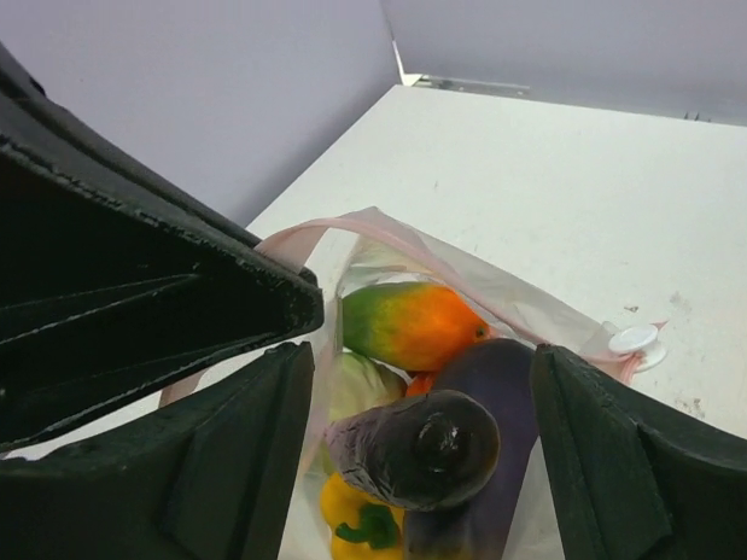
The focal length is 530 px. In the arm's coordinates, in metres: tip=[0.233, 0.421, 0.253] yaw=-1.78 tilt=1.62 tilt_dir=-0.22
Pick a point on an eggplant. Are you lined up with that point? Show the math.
Eggplant: at (412, 449)
Where the gripper would land, going straight down: (449, 419)
Gap right in the image ≈ -0.014 m
Gap up in the image ≈ -0.007 m
Image right, in the arm's axes = (cos(yaw), sin(yaw)) = (cos(-1.78), sin(-1.78)) = (-0.208, -0.978)
Image up, in the arm's axes = (-sin(yaw), cos(yaw)) = (0.978, -0.208)
Move = gap right × image right + gap up × image up = -0.014 × (-0.208, -0.978) + (-0.007) × (0.978, -0.208) = (-0.004, 0.015) m
Target = tip + move = (0.233, 0.421) + (-0.004, 0.015) = (0.229, 0.436) m
Distance to move = √((-0.004)² + 0.015²) = 0.016 m
Lined up (within 0.02 m)? 0.016 < 0.02, so yes
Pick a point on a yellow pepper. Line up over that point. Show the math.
Yellow pepper: at (362, 519)
Where the gripper would land, going straight down: (449, 419)
Gap right in the image ≈ -0.073 m
Gap up in the image ≈ 0.013 m, after correcting for the viewing angle (in raw pixels, the point is below the landing spot)
Image right, in the arm's axes = (cos(yaw), sin(yaw)) = (cos(-1.78), sin(-1.78)) = (-0.208, -0.978)
Image up, in the arm's axes = (-sin(yaw), cos(yaw)) = (0.978, -0.208)
Move = gap right × image right + gap up × image up = -0.073 × (-0.208, -0.978) + 0.013 × (0.978, -0.208) = (0.028, 0.069) m
Target = tip + move = (0.233, 0.421) + (0.028, 0.069) = (0.261, 0.490) m
Distance to move = √(0.028² + 0.069²) = 0.074 m
Lined up to begin with (within 0.02 m)? 0.074 ≥ 0.02, so no
